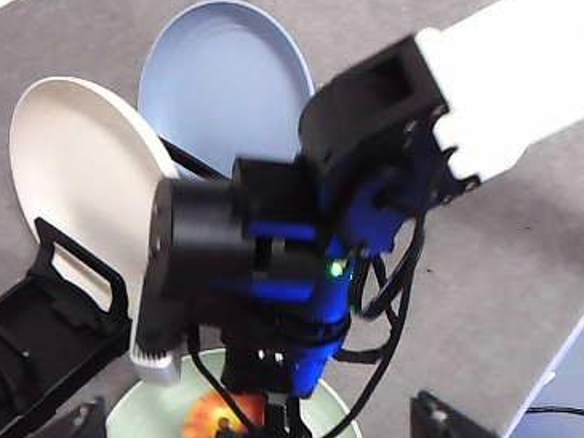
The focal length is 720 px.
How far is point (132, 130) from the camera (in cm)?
51.4
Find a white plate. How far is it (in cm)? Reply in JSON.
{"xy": [80, 168], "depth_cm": 59.8}
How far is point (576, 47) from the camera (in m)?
0.301
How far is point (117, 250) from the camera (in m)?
0.604
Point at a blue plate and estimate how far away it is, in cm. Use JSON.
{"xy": [226, 71], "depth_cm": 65.9}
